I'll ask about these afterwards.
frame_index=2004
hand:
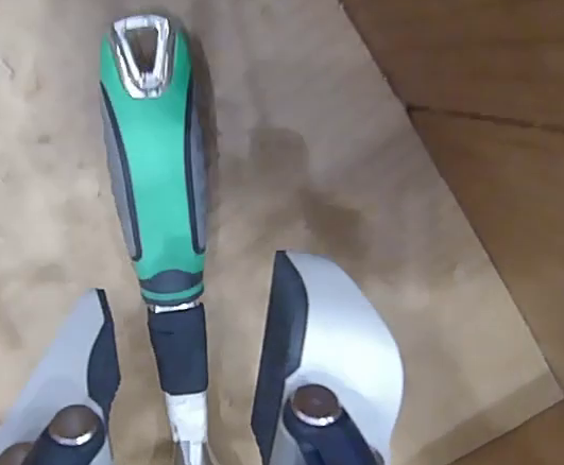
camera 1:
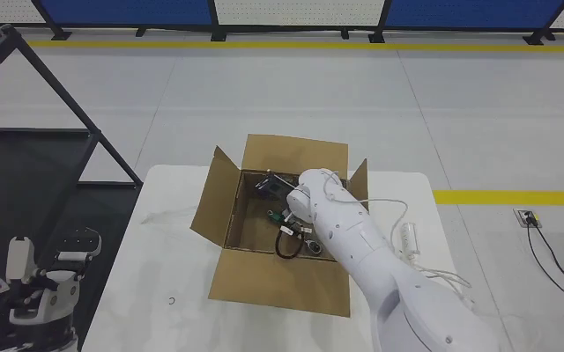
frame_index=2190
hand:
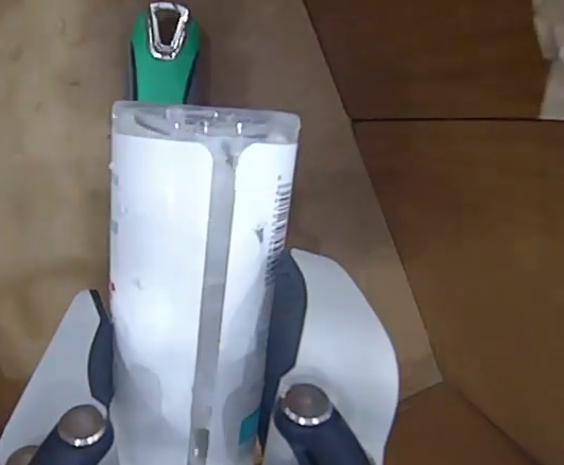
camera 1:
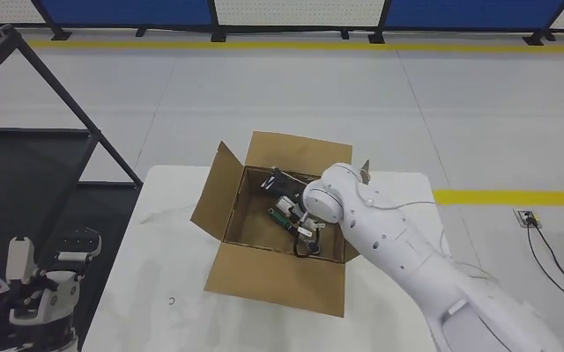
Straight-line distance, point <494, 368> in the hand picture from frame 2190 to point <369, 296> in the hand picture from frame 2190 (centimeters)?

7.1 cm or so.

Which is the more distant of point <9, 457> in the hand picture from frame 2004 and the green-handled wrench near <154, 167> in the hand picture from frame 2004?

The green-handled wrench near <154, 167> in the hand picture from frame 2004, by depth.

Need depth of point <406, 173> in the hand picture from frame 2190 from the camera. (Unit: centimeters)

That's 20.7 cm.

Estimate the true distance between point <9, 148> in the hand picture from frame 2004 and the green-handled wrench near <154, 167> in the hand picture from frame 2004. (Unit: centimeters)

About 6.3 cm.

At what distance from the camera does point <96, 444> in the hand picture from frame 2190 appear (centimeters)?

It's roughly 7.7 cm from the lens.

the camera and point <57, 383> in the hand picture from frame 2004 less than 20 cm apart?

yes

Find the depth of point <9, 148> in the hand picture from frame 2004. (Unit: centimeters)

Estimated at 16.6 cm.

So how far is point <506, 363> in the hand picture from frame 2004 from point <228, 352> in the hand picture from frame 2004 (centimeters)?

~12.1 cm

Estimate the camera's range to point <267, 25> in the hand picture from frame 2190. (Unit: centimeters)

Roughly 22.5 cm.

